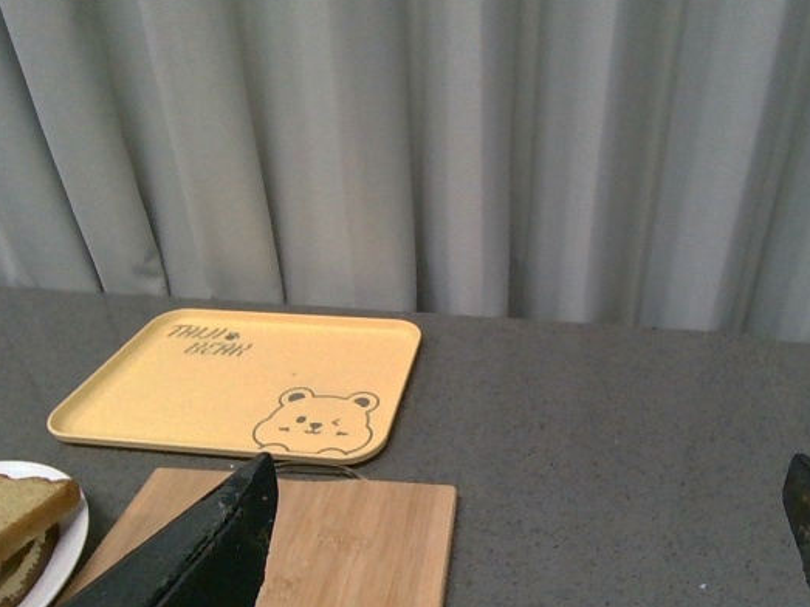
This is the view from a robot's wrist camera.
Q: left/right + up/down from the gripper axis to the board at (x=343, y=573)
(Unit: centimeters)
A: 8.9 centimeters left / 26.8 centimeters down.
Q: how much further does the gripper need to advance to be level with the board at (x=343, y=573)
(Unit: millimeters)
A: 191 millimeters.
